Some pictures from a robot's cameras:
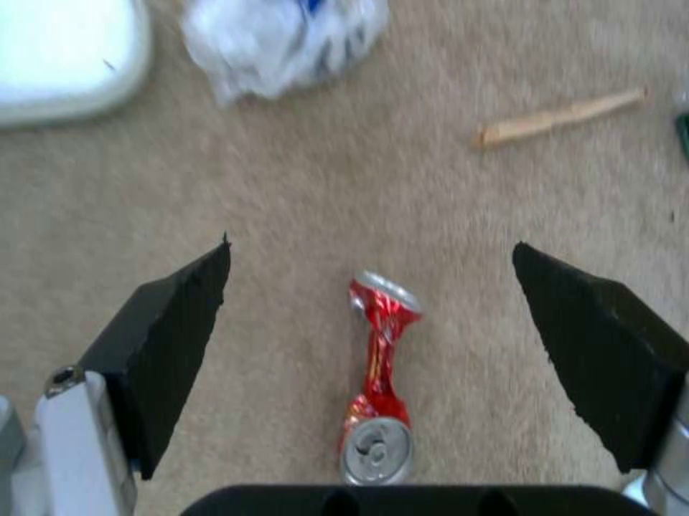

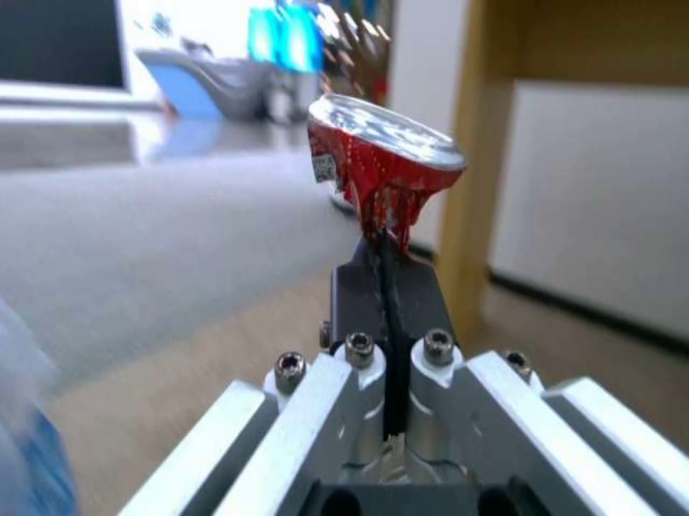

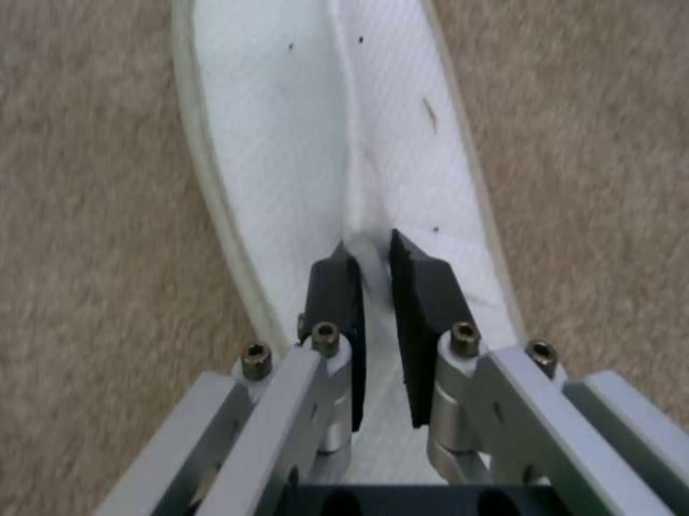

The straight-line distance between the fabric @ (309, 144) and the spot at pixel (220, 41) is 5 centimetres.
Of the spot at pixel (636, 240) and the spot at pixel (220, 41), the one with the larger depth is the spot at pixel (636, 240).
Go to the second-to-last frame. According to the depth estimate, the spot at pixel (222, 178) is 233 centimetres from the camera.
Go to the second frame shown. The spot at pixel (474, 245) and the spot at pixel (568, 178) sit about 43 centimetres from each other.
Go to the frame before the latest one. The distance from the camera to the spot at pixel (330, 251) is 144 centimetres.
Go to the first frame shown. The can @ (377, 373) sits 25 centimetres from the camera.
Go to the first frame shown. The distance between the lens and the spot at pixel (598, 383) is 9 centimetres.
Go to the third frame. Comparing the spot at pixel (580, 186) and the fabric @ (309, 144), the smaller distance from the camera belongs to the fabric @ (309, 144).
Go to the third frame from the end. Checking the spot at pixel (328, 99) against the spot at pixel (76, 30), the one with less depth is the spot at pixel (76, 30).
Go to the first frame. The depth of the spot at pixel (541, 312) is 11 centimetres.
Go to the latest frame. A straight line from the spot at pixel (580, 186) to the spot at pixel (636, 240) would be 4 centimetres long.
